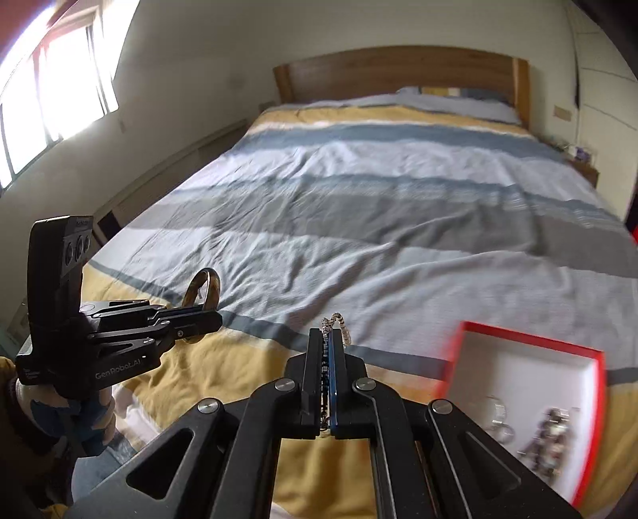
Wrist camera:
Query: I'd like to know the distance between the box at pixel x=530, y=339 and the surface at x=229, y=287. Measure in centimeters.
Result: 41.7 cm
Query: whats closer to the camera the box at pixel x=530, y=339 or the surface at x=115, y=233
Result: The box at pixel x=530, y=339
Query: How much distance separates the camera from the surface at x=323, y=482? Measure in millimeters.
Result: 165 mm
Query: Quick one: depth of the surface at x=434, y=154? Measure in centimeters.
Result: 62.9 cm
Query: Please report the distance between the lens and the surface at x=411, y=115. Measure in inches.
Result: 39.9 in
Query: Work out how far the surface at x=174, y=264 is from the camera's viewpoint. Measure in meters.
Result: 0.448 m
